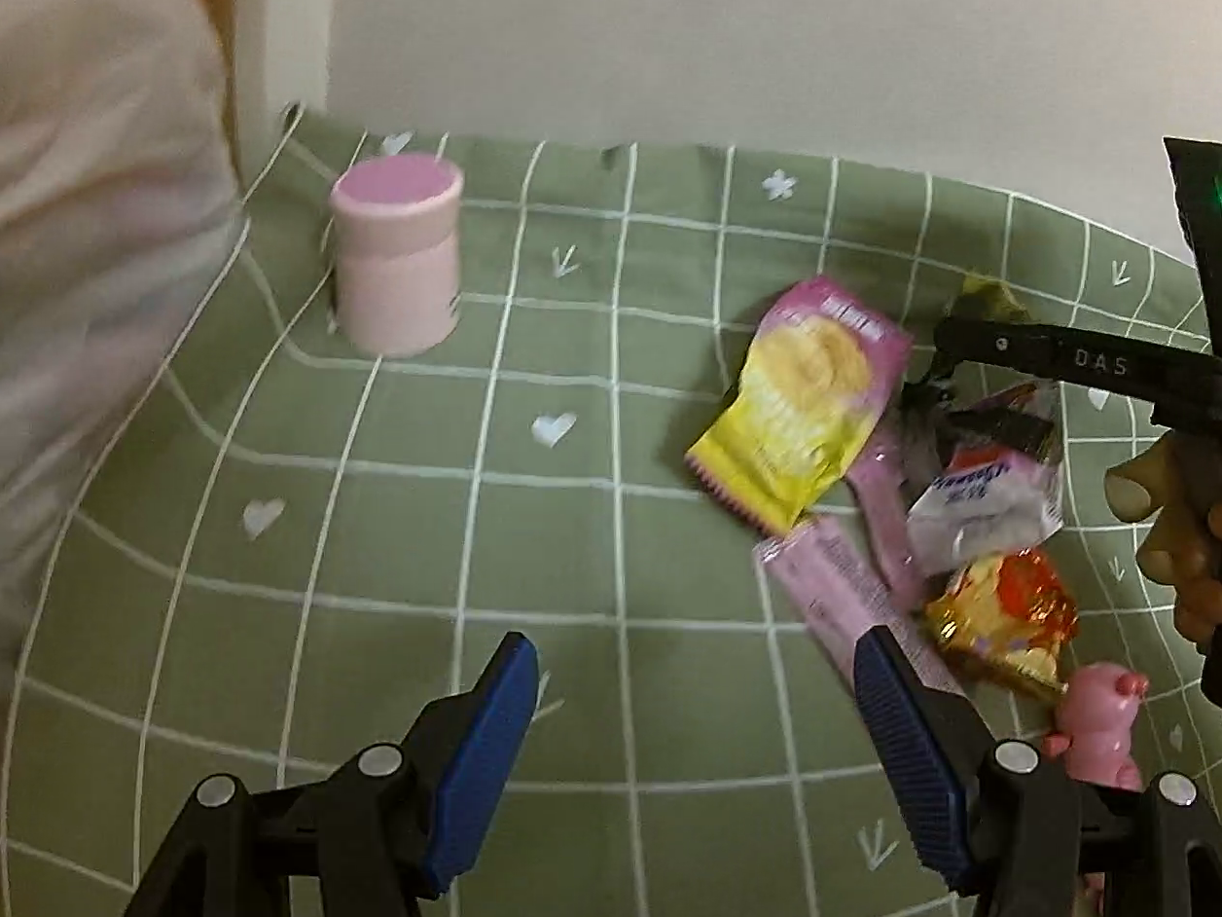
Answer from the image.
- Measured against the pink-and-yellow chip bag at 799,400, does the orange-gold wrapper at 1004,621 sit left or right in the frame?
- right
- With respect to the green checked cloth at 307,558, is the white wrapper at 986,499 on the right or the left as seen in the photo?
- right
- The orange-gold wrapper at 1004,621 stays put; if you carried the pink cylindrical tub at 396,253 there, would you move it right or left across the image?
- right
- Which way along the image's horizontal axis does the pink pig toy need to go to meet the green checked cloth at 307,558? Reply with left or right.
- left
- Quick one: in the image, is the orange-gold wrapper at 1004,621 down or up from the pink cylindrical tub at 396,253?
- down
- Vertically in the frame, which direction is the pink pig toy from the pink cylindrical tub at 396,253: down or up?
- down
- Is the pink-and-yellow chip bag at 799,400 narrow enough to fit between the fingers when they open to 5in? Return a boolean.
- true
